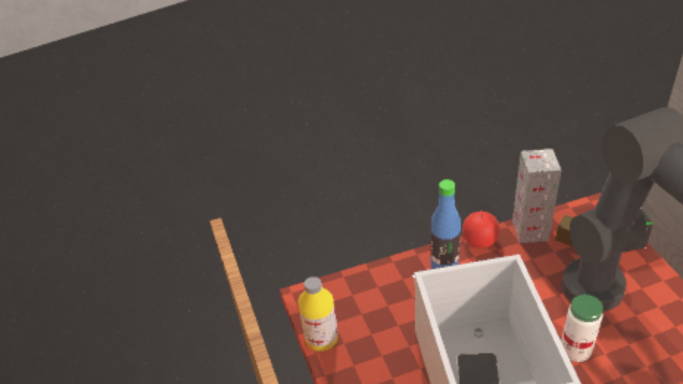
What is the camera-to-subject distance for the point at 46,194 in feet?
9.093

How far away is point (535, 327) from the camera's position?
3.849 feet

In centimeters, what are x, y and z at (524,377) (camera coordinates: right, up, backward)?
(34.0, -34.4, -122.3)

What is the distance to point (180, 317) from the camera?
7.352 feet

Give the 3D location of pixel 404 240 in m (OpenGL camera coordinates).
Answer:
(0.223, -0.172, -2.425)

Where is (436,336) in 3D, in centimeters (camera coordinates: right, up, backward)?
(15.7, -23.8, -111.2)

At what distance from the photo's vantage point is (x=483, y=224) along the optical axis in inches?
57.19

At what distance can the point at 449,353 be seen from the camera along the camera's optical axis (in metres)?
1.282

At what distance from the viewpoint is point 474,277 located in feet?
4.089

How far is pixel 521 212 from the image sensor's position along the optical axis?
1457 millimetres

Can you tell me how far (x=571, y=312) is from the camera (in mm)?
1182

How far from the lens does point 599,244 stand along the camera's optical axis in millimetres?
1217
